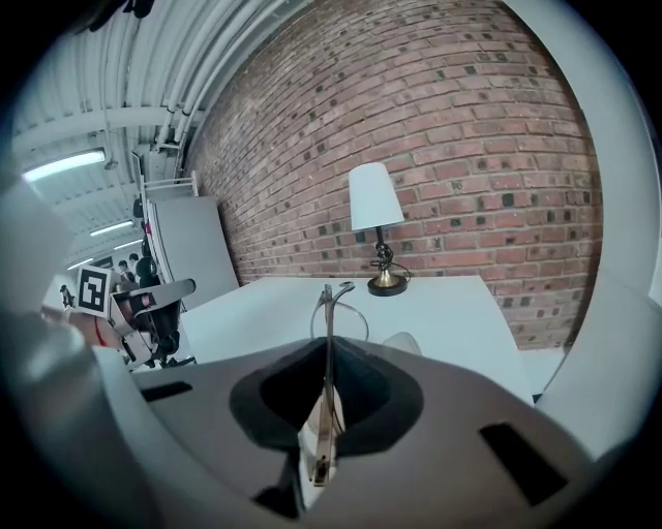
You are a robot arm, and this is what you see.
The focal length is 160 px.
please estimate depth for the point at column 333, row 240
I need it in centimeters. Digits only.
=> 67.9
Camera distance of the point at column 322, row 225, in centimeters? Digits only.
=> 68.7
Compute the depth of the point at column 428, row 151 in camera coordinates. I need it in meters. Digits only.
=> 0.383
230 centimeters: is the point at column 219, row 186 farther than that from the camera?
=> No
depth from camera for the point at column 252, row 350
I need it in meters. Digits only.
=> 0.333
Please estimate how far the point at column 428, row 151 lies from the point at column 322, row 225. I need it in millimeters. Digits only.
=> 499
